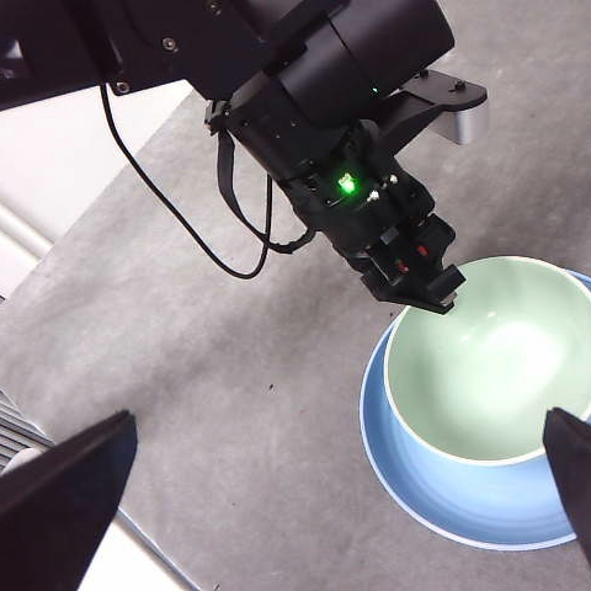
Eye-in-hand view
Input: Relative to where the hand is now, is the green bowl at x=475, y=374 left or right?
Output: Right, I think.
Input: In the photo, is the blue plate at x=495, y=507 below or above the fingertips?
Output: In the photo, the blue plate at x=495, y=507 is below the fingertips.
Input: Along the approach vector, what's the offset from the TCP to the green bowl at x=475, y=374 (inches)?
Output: 9.5 inches forward.
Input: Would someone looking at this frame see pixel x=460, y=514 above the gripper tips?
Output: No.
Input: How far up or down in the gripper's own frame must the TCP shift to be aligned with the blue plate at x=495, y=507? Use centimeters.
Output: You'd move 17.6 centimeters down.
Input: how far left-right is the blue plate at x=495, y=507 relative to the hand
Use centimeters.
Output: About 9.6 centimeters to the right.
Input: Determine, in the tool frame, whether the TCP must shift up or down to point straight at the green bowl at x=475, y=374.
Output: Move down.
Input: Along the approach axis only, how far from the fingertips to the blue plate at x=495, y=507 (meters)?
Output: 0.169 meters along the approach axis.
